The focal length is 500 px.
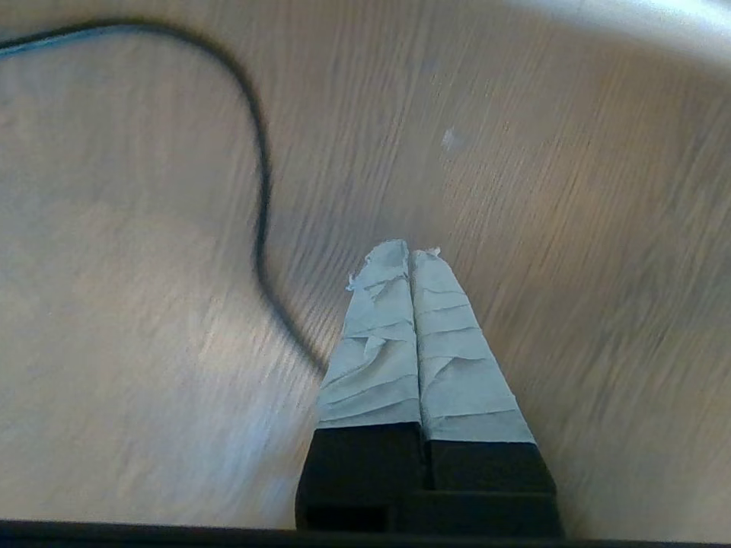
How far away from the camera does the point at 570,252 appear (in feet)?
1.707

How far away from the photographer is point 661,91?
466 millimetres

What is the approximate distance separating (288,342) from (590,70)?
0.377 metres

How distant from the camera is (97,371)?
0.469 metres

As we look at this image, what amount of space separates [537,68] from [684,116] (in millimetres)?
165

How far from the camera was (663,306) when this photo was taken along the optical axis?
0.575 metres

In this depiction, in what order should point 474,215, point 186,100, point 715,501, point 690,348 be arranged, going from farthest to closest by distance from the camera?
point 715,501
point 690,348
point 474,215
point 186,100

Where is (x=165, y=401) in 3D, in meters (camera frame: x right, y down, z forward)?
(-0.203, 0.129, 0.497)

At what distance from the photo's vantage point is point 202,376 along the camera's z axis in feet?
1.619

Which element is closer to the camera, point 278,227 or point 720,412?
point 278,227

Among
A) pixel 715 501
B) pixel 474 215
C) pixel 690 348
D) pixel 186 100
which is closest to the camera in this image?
pixel 186 100

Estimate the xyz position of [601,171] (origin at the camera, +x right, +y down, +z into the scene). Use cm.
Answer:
(23.0, -10.0, 48.9)

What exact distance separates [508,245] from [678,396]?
352mm

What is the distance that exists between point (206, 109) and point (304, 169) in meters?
0.092

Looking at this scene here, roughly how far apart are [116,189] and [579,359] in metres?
0.518

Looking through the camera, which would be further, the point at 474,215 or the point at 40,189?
the point at 474,215

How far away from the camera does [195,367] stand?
488 millimetres

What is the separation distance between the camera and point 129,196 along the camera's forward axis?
1.347 ft

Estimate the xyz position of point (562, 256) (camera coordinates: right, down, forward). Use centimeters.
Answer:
(20.3, -1.8, 52.0)

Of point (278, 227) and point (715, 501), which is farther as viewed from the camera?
point (715, 501)

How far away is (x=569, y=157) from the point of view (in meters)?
0.476

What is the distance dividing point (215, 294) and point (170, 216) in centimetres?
8.2

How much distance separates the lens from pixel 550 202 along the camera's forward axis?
0.492 m
